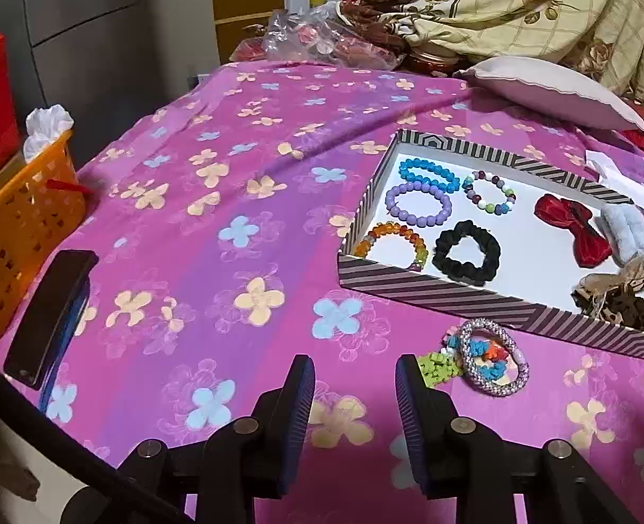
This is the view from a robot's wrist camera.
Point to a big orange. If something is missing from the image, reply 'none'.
none
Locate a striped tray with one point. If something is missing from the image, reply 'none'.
(505, 304)
